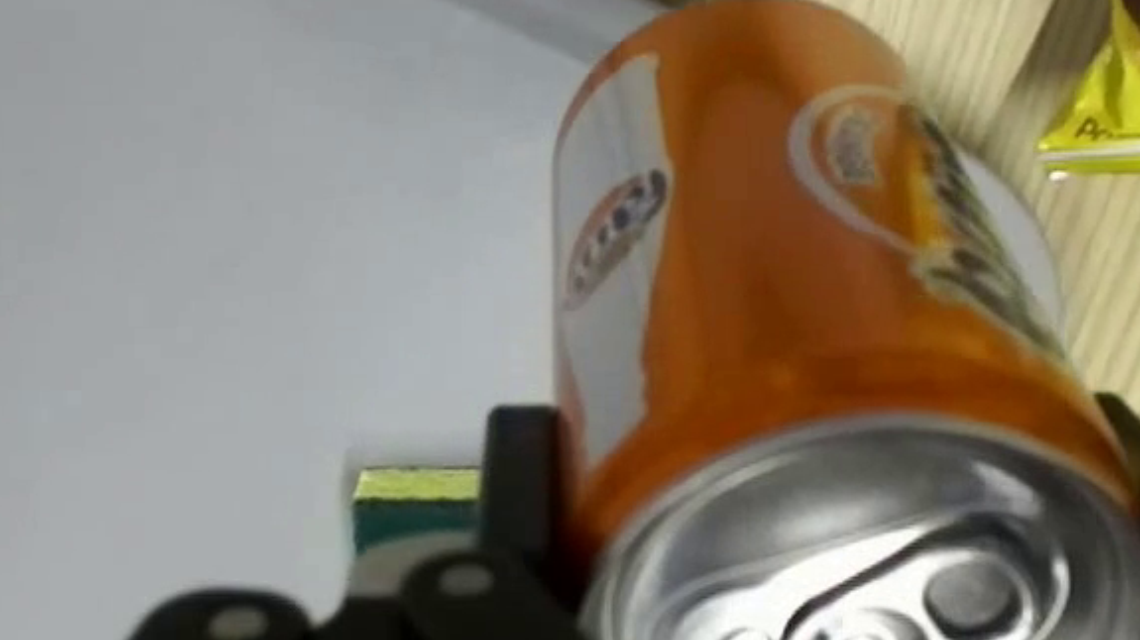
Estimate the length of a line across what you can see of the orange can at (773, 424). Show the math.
Real span: about 5.0 cm
Opposite edges: (562, 485), (1059, 342)
Apparent span = sqrt((1059 - 562)^2 + (485 - 342)^2) = 517 px
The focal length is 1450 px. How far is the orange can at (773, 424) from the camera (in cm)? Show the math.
Depth = focal length * real span / apparent span = 1450 * 5.0 / 517 = 14.0 cm
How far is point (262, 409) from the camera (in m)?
0.33
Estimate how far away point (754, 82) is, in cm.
17.2
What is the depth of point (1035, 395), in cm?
12.9
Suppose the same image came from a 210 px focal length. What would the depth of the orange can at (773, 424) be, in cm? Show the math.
Depth = focal length * real span / apparent span = 210 * 5.0 / 517 = 2.0 cm
